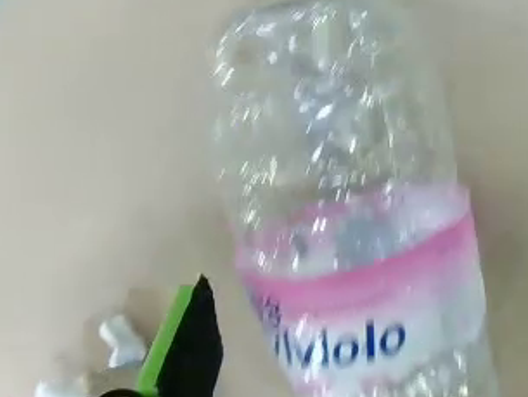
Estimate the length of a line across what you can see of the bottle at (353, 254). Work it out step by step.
Actual size ≈ 5.6 cm
Opposite edges: (242, 281), (475, 226)
Apparent size = √((475 − 242)² + (281 − 226)²) = 239 px
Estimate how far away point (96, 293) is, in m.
0.202
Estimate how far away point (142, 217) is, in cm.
19.1
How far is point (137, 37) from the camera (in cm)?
17.6
